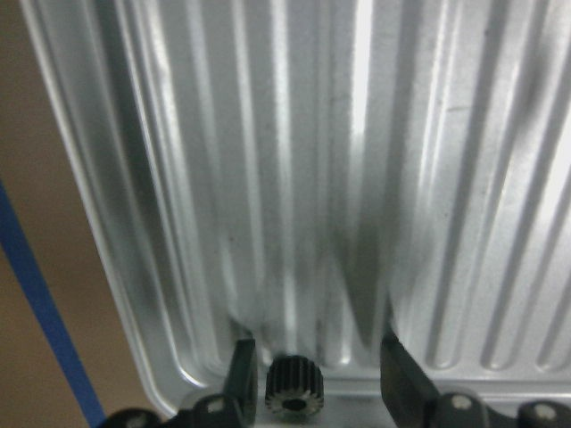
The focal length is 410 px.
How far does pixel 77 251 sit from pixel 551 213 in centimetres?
15.0

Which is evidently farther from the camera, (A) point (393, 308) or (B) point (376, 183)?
(A) point (393, 308)

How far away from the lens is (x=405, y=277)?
13.6 cm

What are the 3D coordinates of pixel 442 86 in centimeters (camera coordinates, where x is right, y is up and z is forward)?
(4.0, 3.2, 10.5)

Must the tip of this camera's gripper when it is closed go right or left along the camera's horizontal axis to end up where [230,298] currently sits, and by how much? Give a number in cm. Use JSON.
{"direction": "left", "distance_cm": 3.2}

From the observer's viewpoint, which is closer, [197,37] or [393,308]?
[197,37]

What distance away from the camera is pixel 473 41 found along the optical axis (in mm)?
100

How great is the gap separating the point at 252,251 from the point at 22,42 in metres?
0.085

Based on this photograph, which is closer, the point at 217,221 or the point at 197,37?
the point at 197,37

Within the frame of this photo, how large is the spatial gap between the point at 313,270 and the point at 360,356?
4.4 centimetres

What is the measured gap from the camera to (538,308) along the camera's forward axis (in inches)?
5.52

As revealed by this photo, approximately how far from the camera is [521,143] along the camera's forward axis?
4.40 inches

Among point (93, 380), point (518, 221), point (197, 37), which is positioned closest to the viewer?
point (197, 37)

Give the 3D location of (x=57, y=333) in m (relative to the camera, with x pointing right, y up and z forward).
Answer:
(-0.089, -0.047, 0.161)

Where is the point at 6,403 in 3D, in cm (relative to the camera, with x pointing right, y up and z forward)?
(-12.8, -8.6, 18.7)

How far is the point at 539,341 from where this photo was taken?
0.148m

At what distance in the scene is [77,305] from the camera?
15.3 centimetres

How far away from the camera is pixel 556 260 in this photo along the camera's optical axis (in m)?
0.130

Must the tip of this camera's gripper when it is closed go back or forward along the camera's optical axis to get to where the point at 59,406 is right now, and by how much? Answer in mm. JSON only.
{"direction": "forward", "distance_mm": 25}

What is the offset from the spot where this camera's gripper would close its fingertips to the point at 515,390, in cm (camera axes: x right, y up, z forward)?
(7.7, -1.1, 0.1)

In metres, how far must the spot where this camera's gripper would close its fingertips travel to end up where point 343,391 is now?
0.018

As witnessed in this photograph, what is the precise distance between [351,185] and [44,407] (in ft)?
0.567

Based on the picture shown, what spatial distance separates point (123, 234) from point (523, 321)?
0.136 metres

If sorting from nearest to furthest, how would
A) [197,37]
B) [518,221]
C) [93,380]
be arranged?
[197,37] → [518,221] → [93,380]

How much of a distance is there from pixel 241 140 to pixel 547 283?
0.109 m

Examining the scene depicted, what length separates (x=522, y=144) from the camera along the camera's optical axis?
0.112m

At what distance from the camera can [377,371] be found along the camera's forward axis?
0.524 feet
